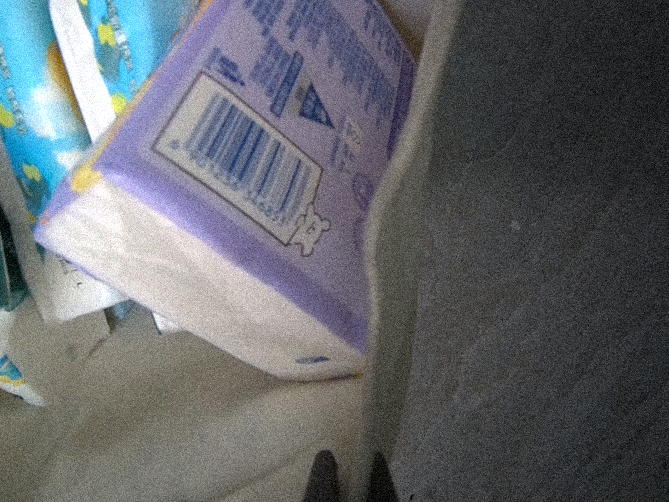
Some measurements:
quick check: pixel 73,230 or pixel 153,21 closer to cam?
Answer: Looking at pixel 73,230 and pixel 153,21, what sits nearer the lens is pixel 73,230.
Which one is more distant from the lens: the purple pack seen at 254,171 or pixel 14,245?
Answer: Between the purple pack seen at 254,171 and pixel 14,245, the object deeper in the scene is pixel 14,245.
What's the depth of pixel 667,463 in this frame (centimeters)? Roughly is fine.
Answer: The distance from the camera to pixel 667,463 comes out to 29 cm.
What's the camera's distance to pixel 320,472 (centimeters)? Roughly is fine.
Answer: The depth at pixel 320,472 is 9 cm.
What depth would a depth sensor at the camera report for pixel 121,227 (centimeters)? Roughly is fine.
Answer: The distance from the camera to pixel 121,227 comes out to 10 cm.
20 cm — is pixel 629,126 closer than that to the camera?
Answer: no
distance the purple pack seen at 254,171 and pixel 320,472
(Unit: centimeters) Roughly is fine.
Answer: The estimated distance from pixel 320,472 to the purple pack seen at 254,171 is 7 cm.
